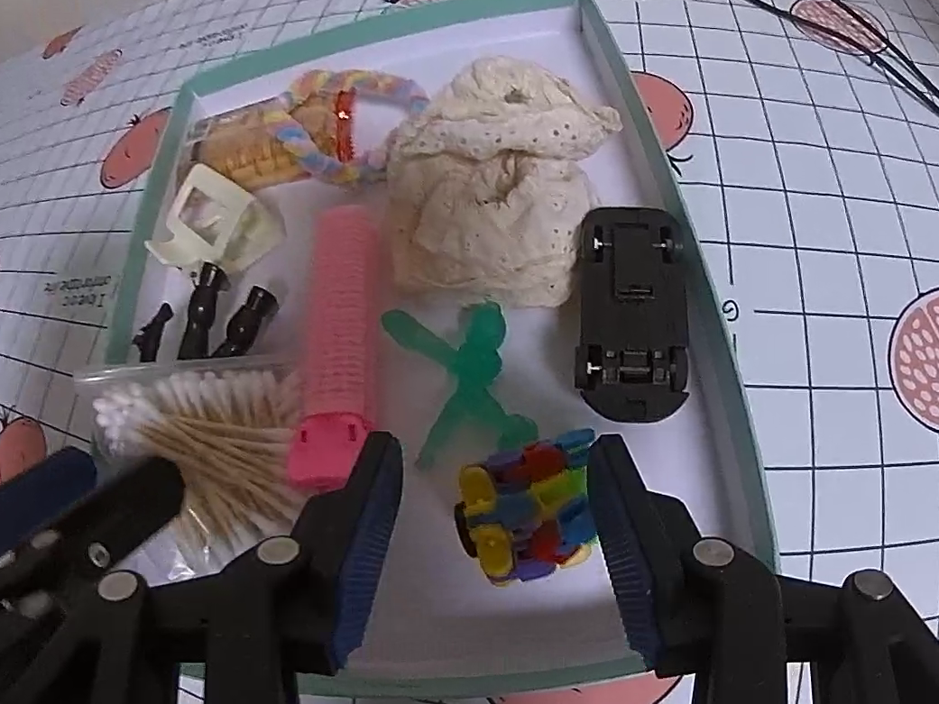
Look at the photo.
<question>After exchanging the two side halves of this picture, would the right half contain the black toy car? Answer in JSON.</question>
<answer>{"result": "no"}</answer>
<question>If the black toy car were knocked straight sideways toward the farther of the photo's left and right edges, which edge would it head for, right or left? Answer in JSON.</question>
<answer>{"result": "left"}</answer>
